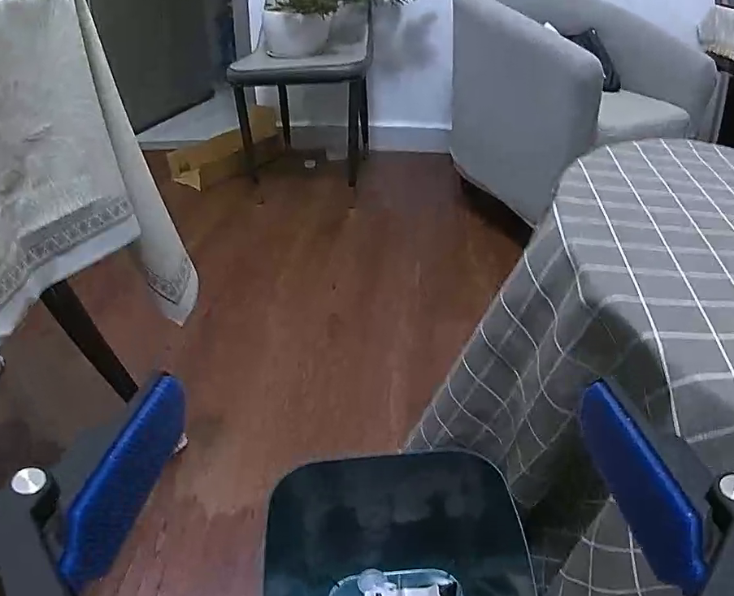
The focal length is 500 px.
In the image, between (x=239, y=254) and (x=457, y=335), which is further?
(x=239, y=254)

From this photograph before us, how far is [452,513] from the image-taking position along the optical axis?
0.527 metres

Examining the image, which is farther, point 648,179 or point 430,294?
point 430,294

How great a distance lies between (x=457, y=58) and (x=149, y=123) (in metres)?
1.761

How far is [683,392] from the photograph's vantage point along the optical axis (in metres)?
0.218

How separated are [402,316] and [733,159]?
0.741 m

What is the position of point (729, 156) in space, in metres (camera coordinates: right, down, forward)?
(0.432, -0.155, 0.461)

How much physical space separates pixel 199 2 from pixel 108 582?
8.929ft

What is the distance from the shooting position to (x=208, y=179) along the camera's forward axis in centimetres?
162.8

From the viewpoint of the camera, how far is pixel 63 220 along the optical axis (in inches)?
16.57

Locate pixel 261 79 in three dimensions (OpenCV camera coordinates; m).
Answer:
(-0.302, -0.608, 1.285)

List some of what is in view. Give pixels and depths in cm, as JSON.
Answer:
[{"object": "dark teal trash bin", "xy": [302, 537], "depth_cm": 50.2}, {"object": "grey armchair", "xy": [546, 88], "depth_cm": 96.4}, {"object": "plant", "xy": [310, 40], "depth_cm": 132.3}]

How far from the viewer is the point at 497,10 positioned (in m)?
1.024

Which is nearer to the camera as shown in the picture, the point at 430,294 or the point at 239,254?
the point at 430,294

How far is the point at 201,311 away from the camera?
1105 millimetres

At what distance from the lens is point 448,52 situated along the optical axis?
5.264 feet

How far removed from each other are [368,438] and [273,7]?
1.234m

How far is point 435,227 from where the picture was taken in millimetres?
1374
